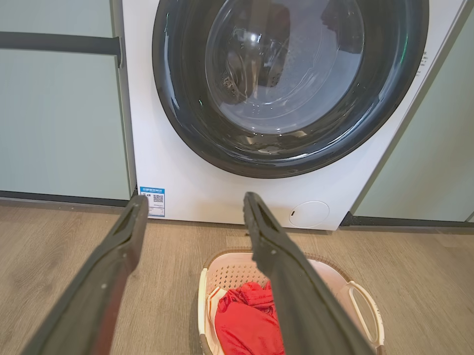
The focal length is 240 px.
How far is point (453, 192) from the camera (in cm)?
66.9
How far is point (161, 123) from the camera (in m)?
0.529
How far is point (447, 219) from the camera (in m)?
0.738
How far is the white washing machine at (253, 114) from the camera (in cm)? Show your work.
Physical span ~ 59.9 cm
Edge pixels: (131, 114), (405, 114)
Span in the image = 405 - 131 = 274 px
Distance from the camera = focal length * physical span / span in the image = 240 * 59.9 / 274 = 52.5 cm
